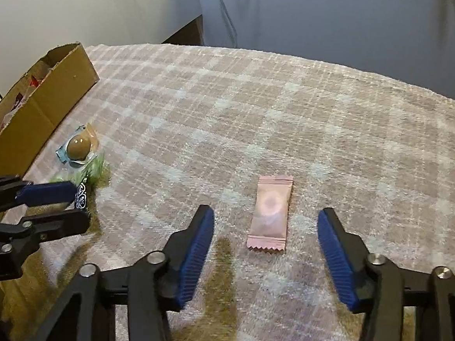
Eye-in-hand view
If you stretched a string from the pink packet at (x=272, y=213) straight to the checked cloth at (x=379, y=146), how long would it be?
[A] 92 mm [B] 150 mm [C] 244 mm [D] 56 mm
[A]
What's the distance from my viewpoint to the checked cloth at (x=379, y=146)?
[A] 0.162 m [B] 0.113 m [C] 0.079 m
[A]
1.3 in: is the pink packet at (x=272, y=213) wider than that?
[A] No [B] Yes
[A]
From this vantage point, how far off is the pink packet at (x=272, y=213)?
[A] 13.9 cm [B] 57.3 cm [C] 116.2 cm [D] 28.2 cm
[A]
